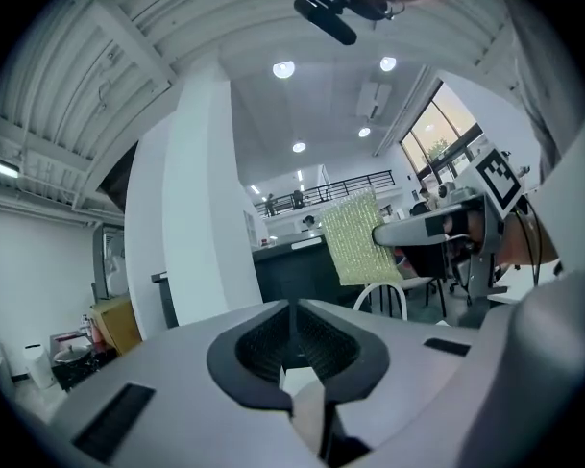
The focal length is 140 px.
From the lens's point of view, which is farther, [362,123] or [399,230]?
[362,123]

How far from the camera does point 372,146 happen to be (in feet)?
17.452

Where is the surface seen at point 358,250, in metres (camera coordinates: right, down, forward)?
(0.084, 0.021, 0.174)

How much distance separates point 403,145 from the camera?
475.1cm

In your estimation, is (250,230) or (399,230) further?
(250,230)

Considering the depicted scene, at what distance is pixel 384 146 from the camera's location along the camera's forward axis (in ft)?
16.594

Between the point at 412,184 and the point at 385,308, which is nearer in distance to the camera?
the point at 385,308

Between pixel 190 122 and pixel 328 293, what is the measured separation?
952 millimetres

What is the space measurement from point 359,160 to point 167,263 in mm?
6995

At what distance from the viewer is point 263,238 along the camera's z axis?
3390 mm

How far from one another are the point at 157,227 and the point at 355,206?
4.776 ft

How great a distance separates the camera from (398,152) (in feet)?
16.542

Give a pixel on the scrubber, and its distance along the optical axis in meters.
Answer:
(360, 240), 0.172 meters

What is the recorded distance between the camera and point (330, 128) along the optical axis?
4.373 m

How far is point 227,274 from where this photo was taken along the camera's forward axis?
1.251ft

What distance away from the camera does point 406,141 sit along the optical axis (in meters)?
4.524

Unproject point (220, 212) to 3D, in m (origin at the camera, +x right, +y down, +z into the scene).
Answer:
(-0.226, -0.066, 0.424)

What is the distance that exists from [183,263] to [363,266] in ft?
1.490
